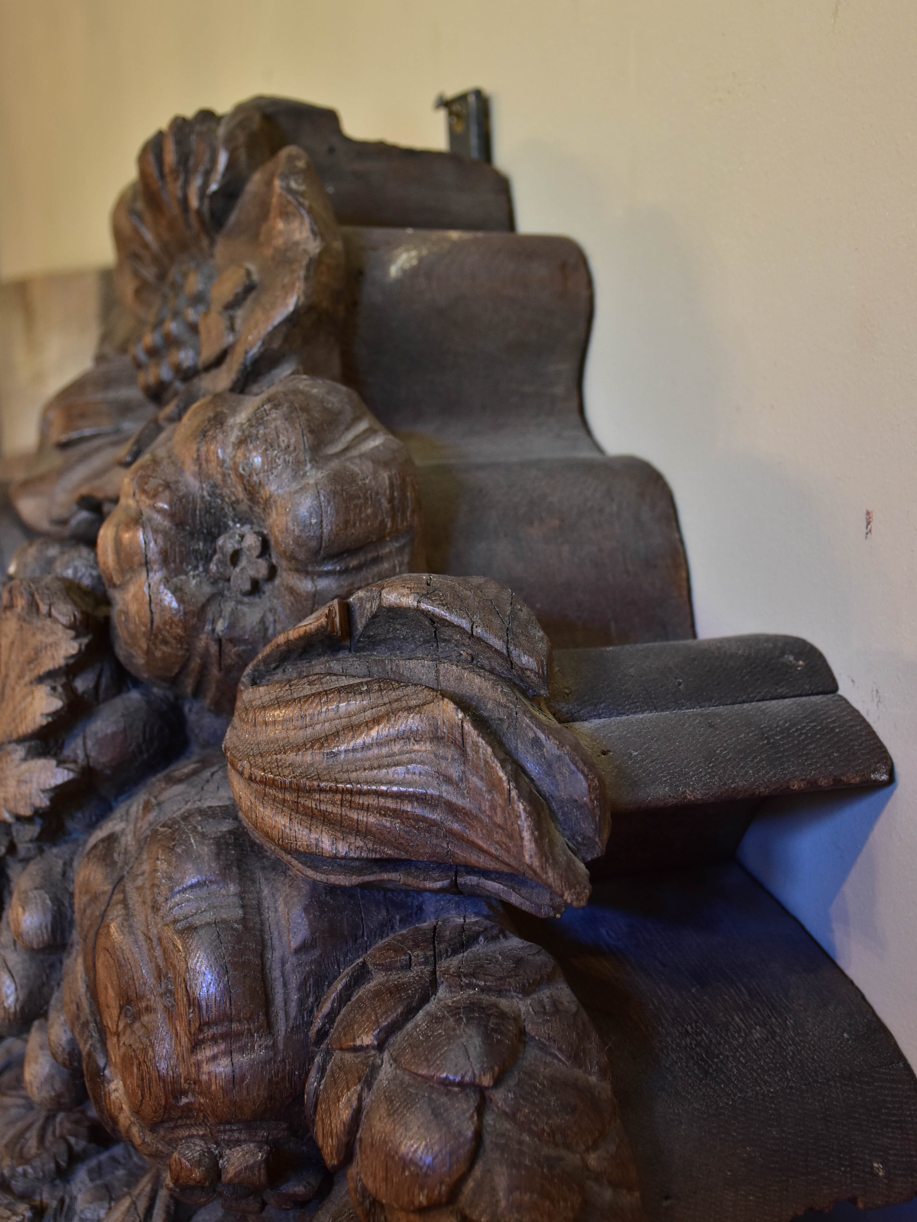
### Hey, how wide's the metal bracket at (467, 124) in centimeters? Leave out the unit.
1.9

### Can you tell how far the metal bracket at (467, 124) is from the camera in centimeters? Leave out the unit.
57.0

